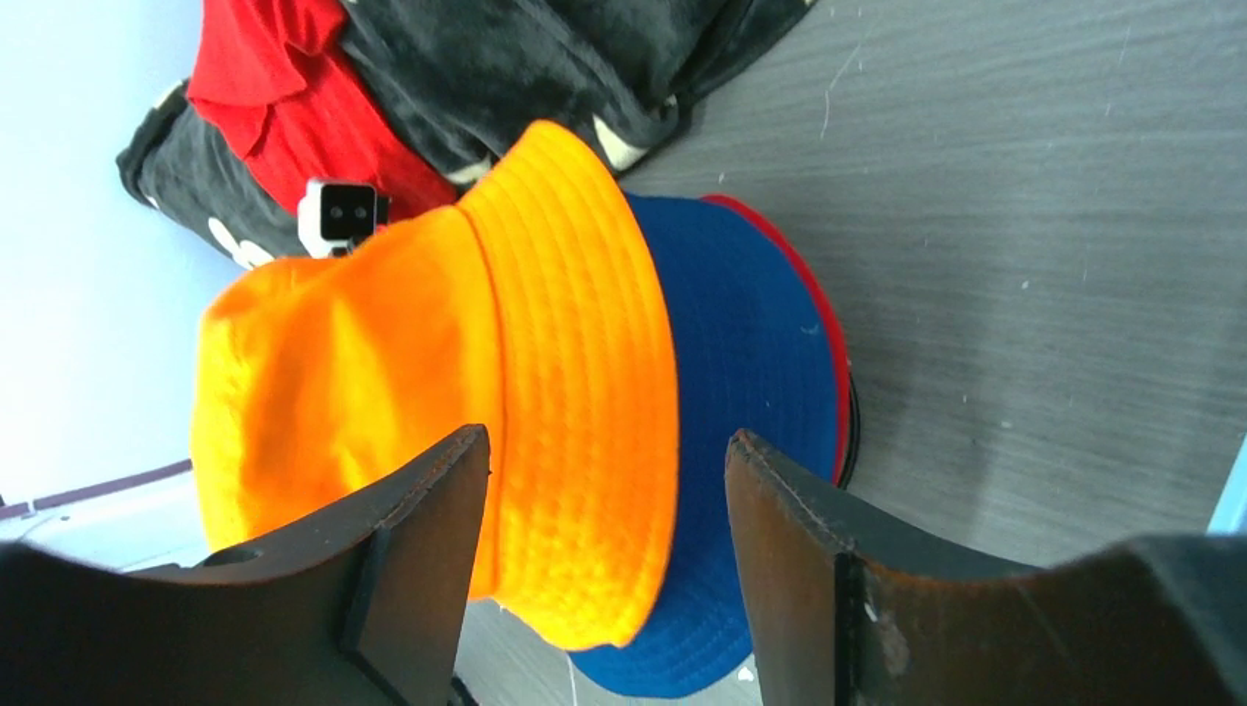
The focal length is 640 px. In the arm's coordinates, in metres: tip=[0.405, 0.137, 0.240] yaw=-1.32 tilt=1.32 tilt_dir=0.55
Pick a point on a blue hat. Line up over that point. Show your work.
Blue hat: pixel (755, 330)
Spot straight below the gripper: (973, 496)
Gap right in the picture ≈ -0.028 m
Gap up in the picture ≈ 0.060 m
Picture right, in the arm's axes = (cos(yaw), sin(yaw)) = (cos(-1.32), sin(-1.32)) = (0.248, -0.969)
Picture up, in the arm's axes = (-sin(yaw), cos(yaw)) = (0.969, 0.248)
Move = gap right * picture right + gap up * picture up = -0.028 * (0.248, -0.969) + 0.060 * (0.969, 0.248) = (0.051, 0.042) m
Target = tip + move = (0.405, 0.137) + (0.051, 0.042) = (0.456, 0.179) m
Distance to move = sqrt(0.051^2 + 0.042^2) = 0.066 m
Lined up before moving (within 0.02 m)? 0.066 >= 0.02, so no
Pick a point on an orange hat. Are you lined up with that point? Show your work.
Orange hat: pixel (487, 319)
Spot straight below the gripper: (973, 496)
Gap right in the picture ≈ -0.054 m
Gap up in the picture ≈ 0.045 m
Picture right, in the arm's axes = (cos(yaw), sin(yaw)) = (cos(-1.32), sin(-1.32)) = (0.248, -0.969)
Picture up, in the arm's axes = (-sin(yaw), cos(yaw)) = (0.969, 0.248)
Move = gap right * picture right + gap up * picture up = -0.054 * (0.248, -0.969) + 0.045 * (0.969, 0.248) = (0.030, 0.063) m
Target = tip + move = (0.405, 0.137) + (0.030, 0.063) = (0.435, 0.200) m
Distance to move = sqrt(0.030^2 + 0.063^2) = 0.070 m
Lined up (within 0.02 m)? 0.070 >= 0.02, so no
